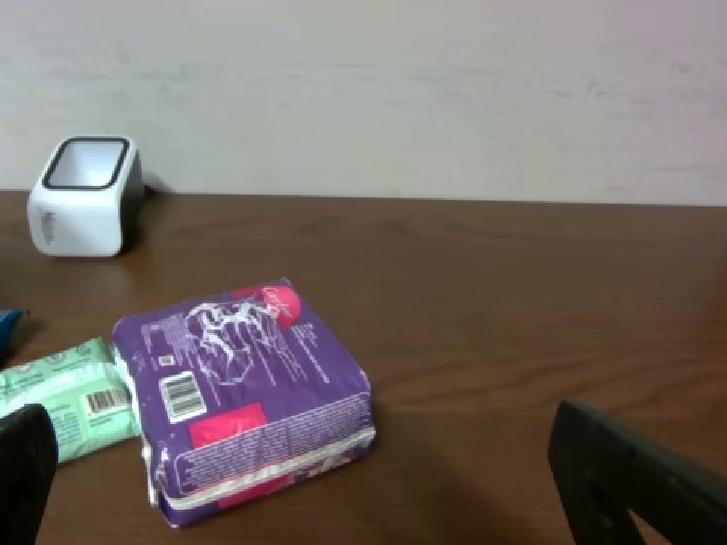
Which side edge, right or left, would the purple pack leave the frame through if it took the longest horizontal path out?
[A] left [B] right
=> [B]
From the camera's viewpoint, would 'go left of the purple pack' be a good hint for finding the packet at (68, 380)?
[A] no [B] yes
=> [B]
